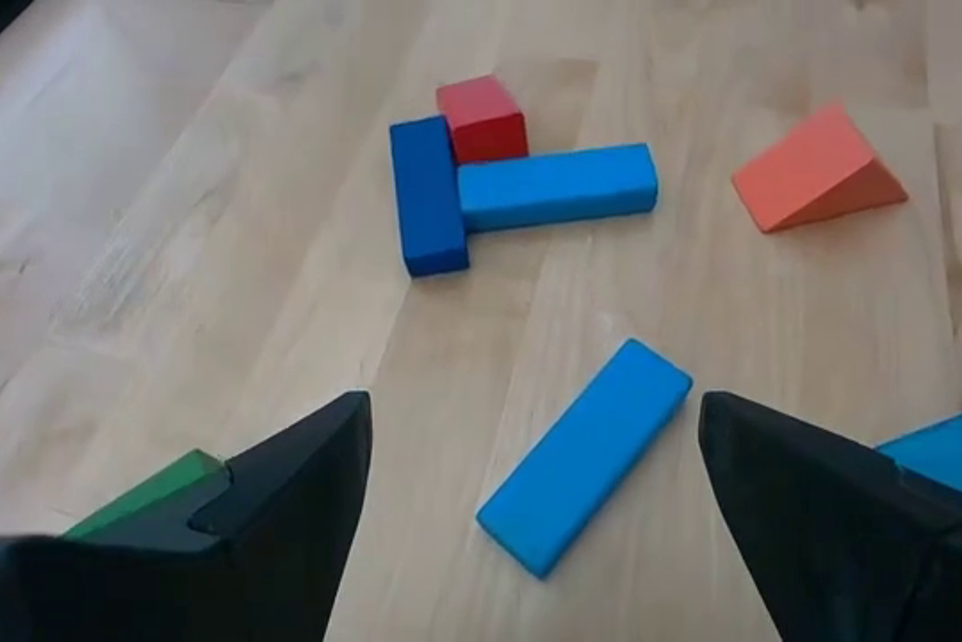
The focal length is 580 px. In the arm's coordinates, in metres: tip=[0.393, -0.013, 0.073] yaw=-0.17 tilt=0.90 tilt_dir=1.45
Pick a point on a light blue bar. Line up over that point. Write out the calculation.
Light blue bar: at (586, 457)
Spot straight below the gripper: (528, 512)
Offset right in the image ~ 0.018 m
Offset up in the image ~ 0.015 m
Image right, in the arm's axes = (cos(yaw), sin(yaw)) = (cos(-0.17), sin(-0.17)) = (0.986, -0.169)
Image up, in the arm's axes = (-sin(yaw), cos(yaw)) = (0.169, 0.986)
Move = offset right * image right + offset up * image up = 0.018 * (0.986, -0.169) + 0.015 * (0.169, 0.986) = (0.020, 0.012) m
Target = tip + move = (0.393, -0.013) + (0.020, 0.012) = (0.413, -0.001) m
Length of the move = sqrt(0.020**2 + 0.012**2) = 0.023 m
Lined up before moving (within 0.02 m)? 0.023 >= 0.02, so no
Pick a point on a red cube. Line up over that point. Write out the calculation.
Red cube: at (483, 118)
Spot straight below the gripper: (528, 512)
Offset right in the image ~ -0.012 m
Offset up in the image ~ 0.148 m
Image right, in the arm's axes = (cos(yaw), sin(yaw)) = (cos(-0.17), sin(-0.17)) = (0.986, -0.169)
Image up, in the arm's axes = (-sin(yaw), cos(yaw)) = (0.169, 0.986)
Move = offset right * image right + offset up * image up = -0.012 * (0.986, -0.169) + 0.148 * (0.169, 0.986) = (0.013, 0.148) m
Target = tip + move = (0.393, -0.013) + (0.013, 0.148) = (0.406, 0.135) m
Length of the move = sqrt(0.013**2 + 0.148**2) = 0.149 m
Lined up before moving (within 0.02 m)? 0.149 >= 0.02, so no
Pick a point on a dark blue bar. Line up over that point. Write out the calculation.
Dark blue bar: at (426, 197)
Spot straight below the gripper: (528, 512)
Offset right in the image ~ -0.035 m
Offset up in the image ~ 0.120 m
Image right, in the arm's axes = (cos(yaw), sin(yaw)) = (cos(-0.17), sin(-0.17)) = (0.986, -0.169)
Image up, in the arm's axes = (-sin(yaw), cos(yaw)) = (0.169, 0.986)
Move = offset right * image right + offset up * image up = -0.035 * (0.986, -0.169) + 0.120 * (0.169, 0.986) = (-0.014, 0.124) m
Target = tip + move = (0.393, -0.013) + (-0.014, 0.124) = (0.379, 0.111) m
Length of the move = sqrt((-0.014)**2 + 0.124**2) = 0.125 m
Lined up before moving (within 0.02 m)? 0.125 >= 0.02, so no
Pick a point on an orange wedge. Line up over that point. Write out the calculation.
Orange wedge: at (816, 168)
Spot straight below the gripper: (528, 512)
Offset right in the image ~ 0.109 m
Offset up in the image ~ 0.116 m
Image right, in the arm's axes = (cos(yaw), sin(yaw)) = (cos(-0.17), sin(-0.17)) = (0.986, -0.169)
Image up, in the arm's axes = (-sin(yaw), cos(yaw)) = (0.169, 0.986)
Move = offset right * image right + offset up * image up = 0.109 * (0.986, -0.169) + 0.116 * (0.169, 0.986) = (0.127, 0.096) m
Target = tip + move = (0.393, -0.013) + (0.127, 0.096) = (0.520, 0.083) m
Length of the move = sqrt(0.127**2 + 0.096**2) = 0.159 m
Lined up before moving (within 0.02 m)? 0.159 >= 0.02, so no
